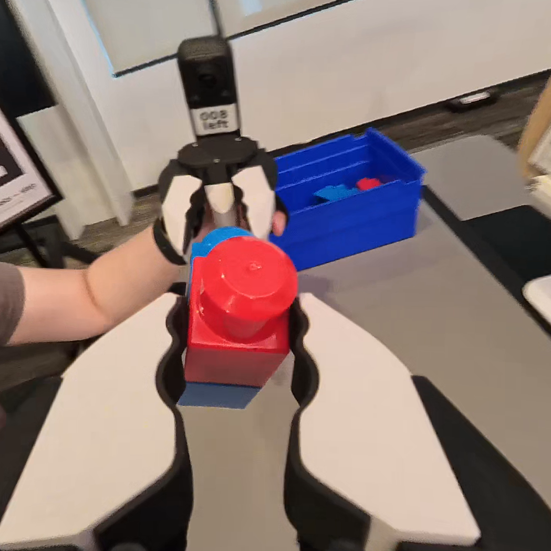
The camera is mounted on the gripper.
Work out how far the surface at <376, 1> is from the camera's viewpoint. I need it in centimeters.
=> 273.0 cm
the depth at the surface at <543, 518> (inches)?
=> 2.6 in
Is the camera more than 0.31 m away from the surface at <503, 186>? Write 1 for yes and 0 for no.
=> 1
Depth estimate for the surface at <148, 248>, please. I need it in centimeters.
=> 52.9 cm
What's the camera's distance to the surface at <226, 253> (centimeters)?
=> 11.5 cm
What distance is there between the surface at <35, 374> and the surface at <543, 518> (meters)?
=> 2.046 m
